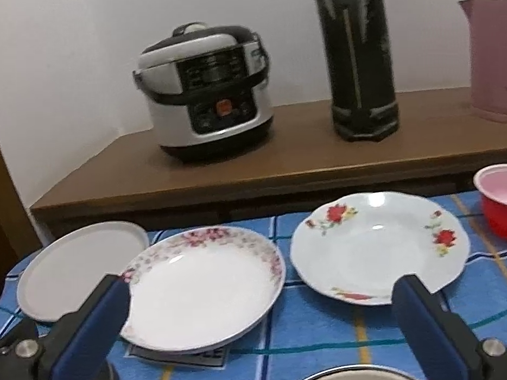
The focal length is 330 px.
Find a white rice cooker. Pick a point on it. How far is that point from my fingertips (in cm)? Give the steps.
Where the fingertips would meet: at (261, 278), depth ≈ 12.9 cm
White rice cooker: at (203, 79), depth ≈ 46.6 cm
Ahead = object depth − fingertip depth = 46.6 − 12.9 = 33.7 cm
Right of the fingertips ≈ -8.0 cm
Down from the fingertips ≈ -19.2 cm
Distance = √(ahead² + right² + down²) = √(33.7² + (-8.0)² + (-19.2)²) = 39.6 cm
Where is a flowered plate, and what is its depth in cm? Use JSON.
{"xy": [357, 244], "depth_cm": 34.5}
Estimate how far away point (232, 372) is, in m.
0.236
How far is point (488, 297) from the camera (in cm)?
23.6
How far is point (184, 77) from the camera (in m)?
0.460
